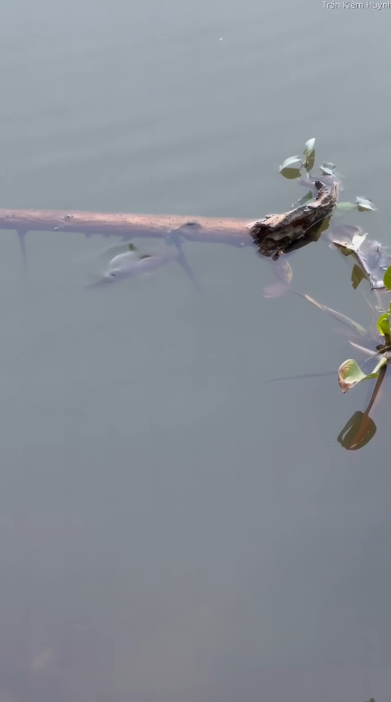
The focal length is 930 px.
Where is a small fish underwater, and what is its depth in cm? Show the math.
Pixel: (127, 264)
Edges: (86, 283), (176, 253)
Apparent size = √((176 - 86)² + (283 - 253)²) = 95 px
Actual size ≈ 18.0 cm
Depth = focal length · actual size / apparent size = 930 · 18.0 / 95 = 176.2 cm
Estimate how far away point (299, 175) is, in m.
1.842
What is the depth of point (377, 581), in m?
1.447
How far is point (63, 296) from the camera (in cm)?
172.2
